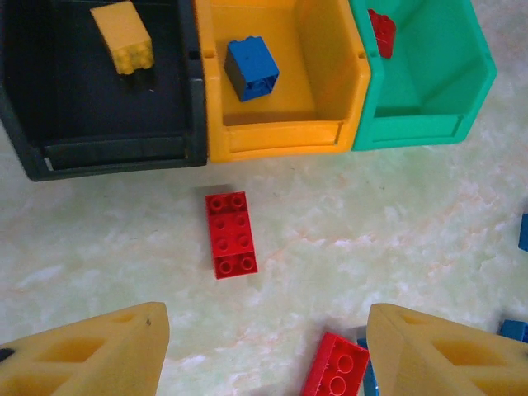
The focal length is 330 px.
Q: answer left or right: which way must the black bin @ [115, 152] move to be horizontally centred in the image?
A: Right.
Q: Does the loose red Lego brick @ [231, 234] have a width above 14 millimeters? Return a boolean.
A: True
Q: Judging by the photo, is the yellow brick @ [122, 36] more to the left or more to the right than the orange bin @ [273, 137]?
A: Left.
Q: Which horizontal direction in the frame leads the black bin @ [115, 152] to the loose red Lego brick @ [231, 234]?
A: Right.
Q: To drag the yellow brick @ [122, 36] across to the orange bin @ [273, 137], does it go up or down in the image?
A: Down.
